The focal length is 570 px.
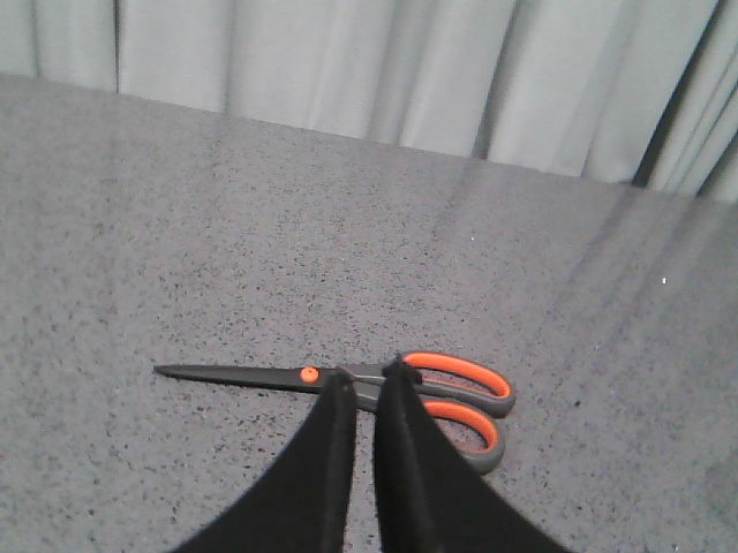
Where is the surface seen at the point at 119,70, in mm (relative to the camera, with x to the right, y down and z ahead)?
(-247, -180, 566)

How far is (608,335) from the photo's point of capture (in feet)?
1.423

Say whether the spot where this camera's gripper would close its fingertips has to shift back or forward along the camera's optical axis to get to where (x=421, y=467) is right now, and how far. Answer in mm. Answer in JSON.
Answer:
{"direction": "back", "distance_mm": 37}

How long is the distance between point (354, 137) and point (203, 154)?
0.619 ft

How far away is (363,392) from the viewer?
314mm

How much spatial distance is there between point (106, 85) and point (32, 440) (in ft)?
1.388

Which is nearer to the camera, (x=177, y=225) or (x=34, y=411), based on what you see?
(x=34, y=411)

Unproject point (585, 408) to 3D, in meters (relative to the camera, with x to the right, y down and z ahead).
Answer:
(0.135, 0.097, 0.359)

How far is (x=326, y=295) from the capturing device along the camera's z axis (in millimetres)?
389

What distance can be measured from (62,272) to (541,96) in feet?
1.725

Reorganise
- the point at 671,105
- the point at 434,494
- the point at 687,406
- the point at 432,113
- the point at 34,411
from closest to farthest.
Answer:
the point at 434,494
the point at 34,411
the point at 687,406
the point at 432,113
the point at 671,105

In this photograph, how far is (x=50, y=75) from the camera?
56.0 centimetres

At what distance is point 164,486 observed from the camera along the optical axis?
24.7 centimetres

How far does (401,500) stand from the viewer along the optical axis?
0.265ft

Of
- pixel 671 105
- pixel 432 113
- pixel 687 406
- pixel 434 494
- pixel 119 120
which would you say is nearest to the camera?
pixel 434 494

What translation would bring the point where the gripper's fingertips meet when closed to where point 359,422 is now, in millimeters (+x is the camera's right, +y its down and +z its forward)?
(-5, 57, 189)

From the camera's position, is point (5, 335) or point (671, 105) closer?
point (5, 335)

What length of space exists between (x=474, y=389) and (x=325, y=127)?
378 mm

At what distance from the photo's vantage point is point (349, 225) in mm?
476

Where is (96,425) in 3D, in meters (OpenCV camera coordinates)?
(-0.126, 0.079, 0.264)

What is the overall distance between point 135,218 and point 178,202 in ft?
0.132

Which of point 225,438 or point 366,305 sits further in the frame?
point 366,305

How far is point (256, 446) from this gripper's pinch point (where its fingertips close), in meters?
0.179

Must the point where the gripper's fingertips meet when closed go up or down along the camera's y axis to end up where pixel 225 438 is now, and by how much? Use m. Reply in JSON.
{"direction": "down", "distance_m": 0.056}

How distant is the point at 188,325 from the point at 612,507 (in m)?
0.252

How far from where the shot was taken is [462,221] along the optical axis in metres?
0.534

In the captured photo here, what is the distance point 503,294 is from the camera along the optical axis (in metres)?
0.446
